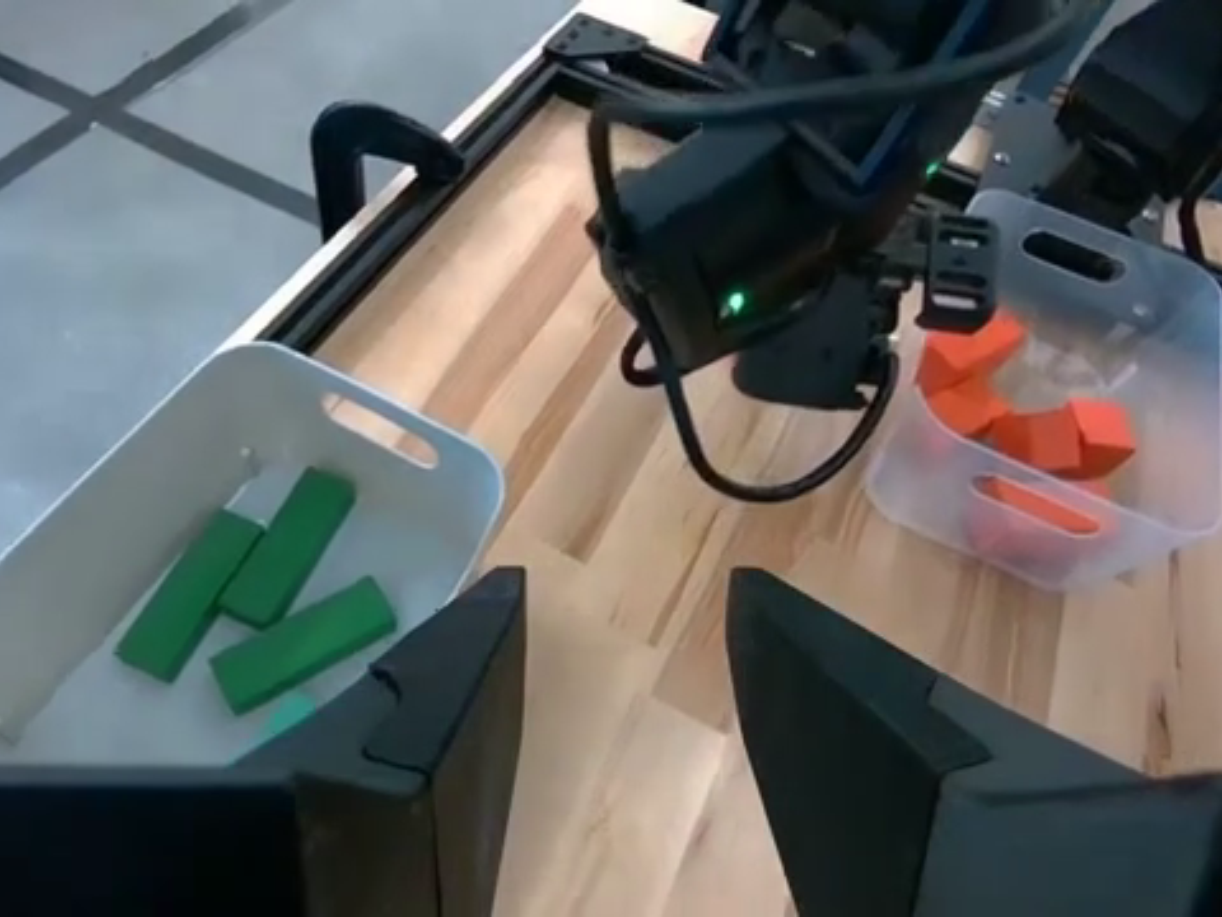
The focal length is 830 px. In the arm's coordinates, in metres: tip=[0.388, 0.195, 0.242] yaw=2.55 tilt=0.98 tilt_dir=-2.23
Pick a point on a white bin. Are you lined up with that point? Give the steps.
White bin: pixel (8, 689)
Where the gripper would land if lowered vertically: (530, 901)
Offset right in the image ≈ -0.200 m
Offset up in the image ≈ 0.064 m
Image right, in the arm's axes = (cos(yaw), sin(yaw)) = (cos(2.55), sin(2.55)) = (-0.830, 0.558)
Image up, in the arm's axes = (-sin(yaw), cos(yaw)) = (-0.558, -0.830)
Move = offset right × image right + offset up × image up = -0.200 × (-0.830, 0.558) + 0.064 × (-0.558, -0.830) = (0.130, -0.165) m
Target = tip + move = (0.388, 0.195) + (0.130, -0.165) = (0.518, 0.030) m
Distance to move = √(0.130² + (-0.165)²) = 0.210 m
Lined up (within 0.02 m)? 0.210 ≥ 0.02, so no
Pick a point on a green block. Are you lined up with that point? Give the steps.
Green block: pixel (161, 638)
Where the gripper would land if lowered vertically: (530, 901)
Offset right in the image ≈ -0.155 m
Offset up in the image ≈ 0.093 m
Image right, in the arm's axes = (cos(yaw), sin(yaw)) = (cos(2.55), sin(2.55)) = (-0.830, 0.558)
Image up, in the arm's axes = (-sin(yaw), cos(yaw)) = (-0.558, -0.830)
Move = offset right × image right + offset up × image up = -0.155 × (-0.830, 0.558) + 0.093 × (-0.558, -0.830) = (0.077, -0.164) m
Target = tip + move = (0.388, 0.195) + (0.077, -0.164) = (0.465, 0.031) m
Distance to move = √(0.077² + (-0.164)²) = 0.181 m
Lined up (within 0.02 m)? 0.181 ≥ 0.02, so no
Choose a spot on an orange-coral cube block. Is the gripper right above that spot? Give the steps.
Orange-coral cube block: pixel (1101, 416)
Where the gripper would land if lowered vertically: (530, 901)
Offset right in the image ≈ 0.305 m
Offset up in the image ≈ 0.235 m
Image right, in the arm's axes = (cos(yaw), sin(yaw)) = (cos(2.55), sin(2.55)) = (-0.830, 0.558)
Image up, in the arm's axes = (-sin(yaw), cos(yaw)) = (-0.558, -0.830)
Move = offset right × image right + offset up × image up = 0.305 × (-0.830, 0.558) + 0.235 × (-0.558, -0.830) = (-0.384, -0.025) m
Target = tip + move = (0.388, 0.195) + (-0.384, -0.025) = (0.004, 0.170) m
Distance to move = √((-0.384)² + (-0.025)²) = 0.385 m
Lined up (within 0.02 m)? 0.385 ≥ 0.02, so no
